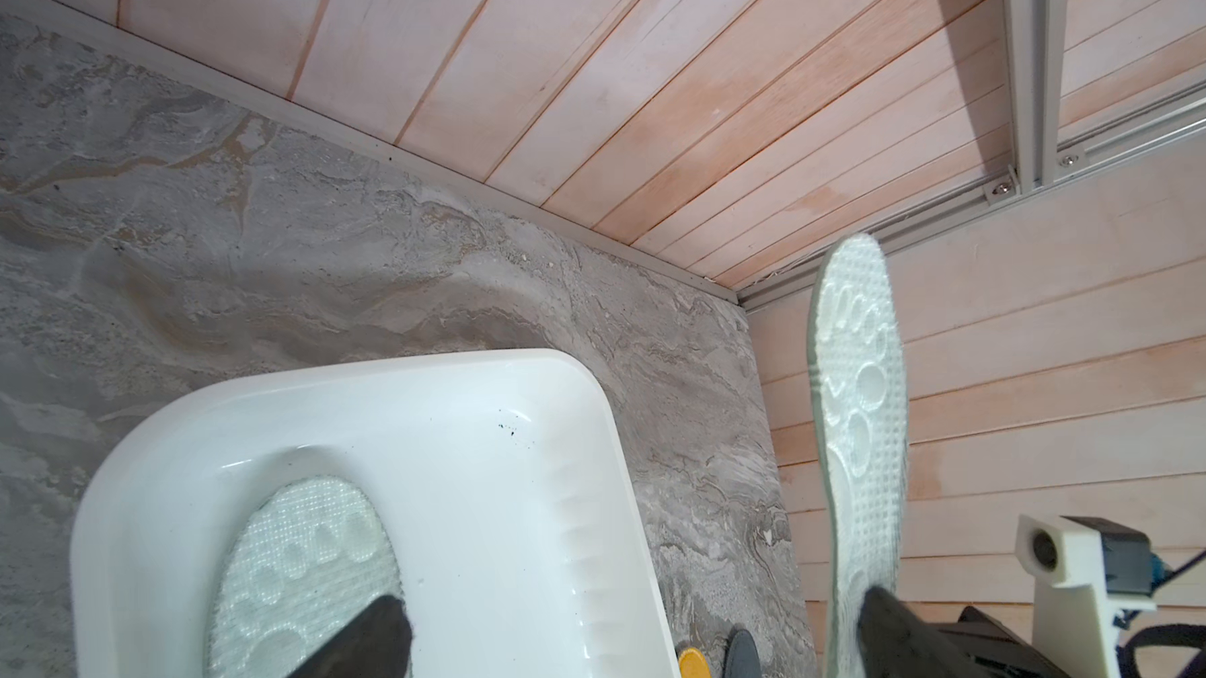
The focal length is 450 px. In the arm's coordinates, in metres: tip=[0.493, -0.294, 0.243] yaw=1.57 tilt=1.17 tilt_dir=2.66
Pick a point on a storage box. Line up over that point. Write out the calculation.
Storage box: at (488, 486)
Spot straight below the gripper: (326, 613)
Error right in the image: about 0.080 m
Error up in the image: about 0.071 m
Image right, in the arm's axes = (cos(yaw), sin(yaw)) = (cos(1.57), sin(1.57)) = (0.001, 1.000)
Image up, in the arm's axes = (-sin(yaw), cos(yaw)) = (-1.000, 0.001)
Move = error right * image right + error up * image up = 0.080 * (0.001, 1.000) + 0.071 * (-1.000, 0.001) = (-0.071, 0.080) m
New position = tip + move = (0.493, -0.294) + (-0.071, 0.080) = (0.422, -0.214) m
Length of the move = sqrt((-0.071)^2 + 0.080^2) = 0.107 m
Lined up before moving (within 0.02 m)? 0.107 >= 0.02, so no
